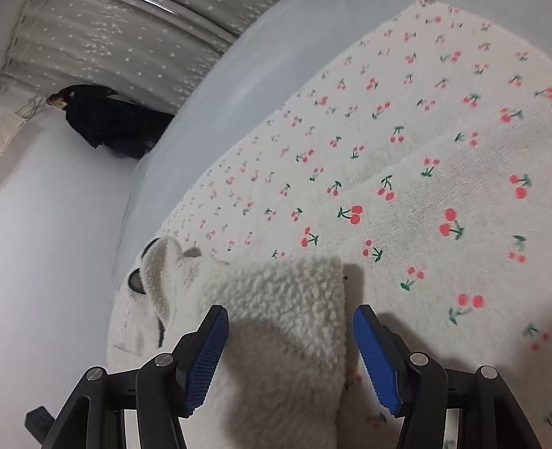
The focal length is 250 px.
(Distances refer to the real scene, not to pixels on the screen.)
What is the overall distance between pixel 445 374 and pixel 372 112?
15.3cm

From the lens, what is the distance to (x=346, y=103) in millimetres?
173

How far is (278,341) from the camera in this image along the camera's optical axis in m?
0.110

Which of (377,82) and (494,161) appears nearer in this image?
(494,161)

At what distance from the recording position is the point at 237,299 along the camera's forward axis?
130mm

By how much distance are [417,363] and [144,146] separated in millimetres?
2279

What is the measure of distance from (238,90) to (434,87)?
407 mm

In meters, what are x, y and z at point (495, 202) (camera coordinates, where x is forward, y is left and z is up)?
(0.074, -0.087, 0.011)

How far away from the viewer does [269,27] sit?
0.537m

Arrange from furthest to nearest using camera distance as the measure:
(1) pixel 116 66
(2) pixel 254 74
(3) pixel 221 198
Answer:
(1) pixel 116 66 → (2) pixel 254 74 → (3) pixel 221 198

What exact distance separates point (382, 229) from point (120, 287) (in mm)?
782

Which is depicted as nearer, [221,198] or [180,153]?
[221,198]

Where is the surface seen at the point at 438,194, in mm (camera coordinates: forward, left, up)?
(96, -71, 15)

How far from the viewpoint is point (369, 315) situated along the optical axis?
3.63 inches

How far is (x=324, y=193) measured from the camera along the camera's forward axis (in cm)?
15.4

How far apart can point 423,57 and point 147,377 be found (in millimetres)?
229

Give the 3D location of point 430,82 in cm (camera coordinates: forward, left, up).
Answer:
(11.9, -9.3, 9.1)

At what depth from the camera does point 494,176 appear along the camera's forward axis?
7.6cm

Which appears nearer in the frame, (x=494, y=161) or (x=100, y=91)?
(x=494, y=161)

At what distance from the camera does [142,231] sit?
2.031 ft

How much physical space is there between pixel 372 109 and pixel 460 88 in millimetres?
62

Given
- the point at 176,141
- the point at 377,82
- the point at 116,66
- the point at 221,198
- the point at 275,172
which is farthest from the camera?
the point at 116,66

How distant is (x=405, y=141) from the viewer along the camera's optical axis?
0.394 ft
